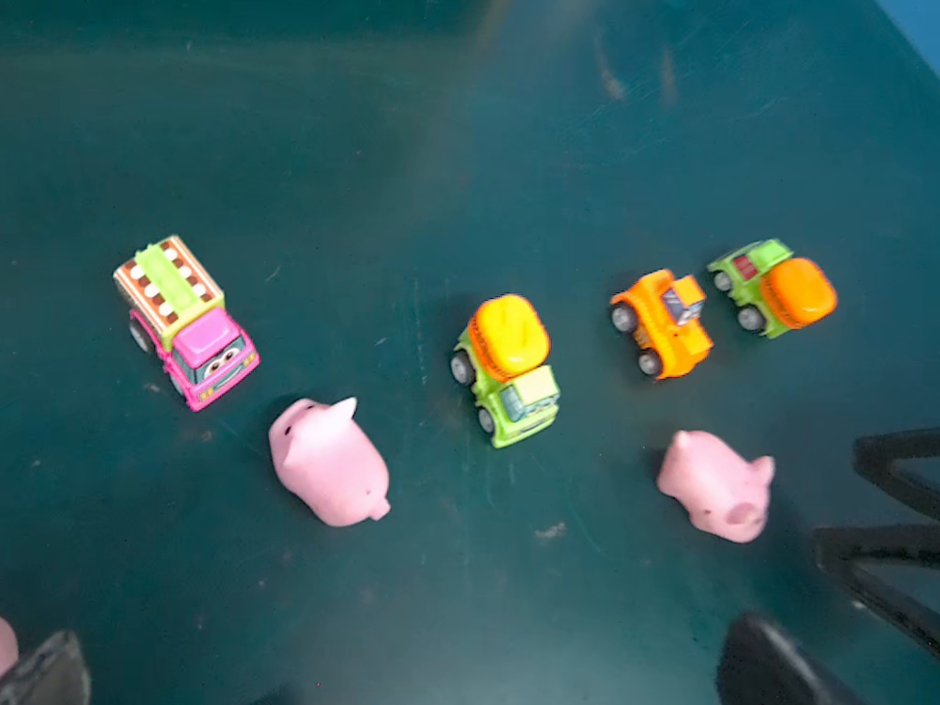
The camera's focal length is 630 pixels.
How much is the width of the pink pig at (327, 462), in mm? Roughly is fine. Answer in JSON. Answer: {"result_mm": 32}
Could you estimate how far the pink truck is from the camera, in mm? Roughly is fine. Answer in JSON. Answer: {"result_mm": 213}
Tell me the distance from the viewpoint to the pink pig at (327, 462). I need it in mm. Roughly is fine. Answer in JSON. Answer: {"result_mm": 212}
